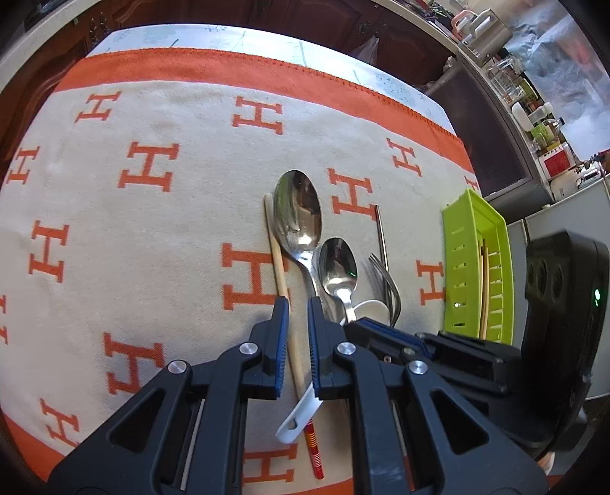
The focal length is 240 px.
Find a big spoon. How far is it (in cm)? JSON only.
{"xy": [298, 213], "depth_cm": 15.8}
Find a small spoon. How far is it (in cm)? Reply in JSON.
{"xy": [337, 267], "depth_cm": 16.8}
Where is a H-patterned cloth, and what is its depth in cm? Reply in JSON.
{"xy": [153, 213], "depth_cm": 14.2}
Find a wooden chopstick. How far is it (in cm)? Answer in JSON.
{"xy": [280, 274], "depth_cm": 15.8}
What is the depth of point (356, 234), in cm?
19.3
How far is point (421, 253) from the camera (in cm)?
21.5
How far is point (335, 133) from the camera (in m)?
0.221
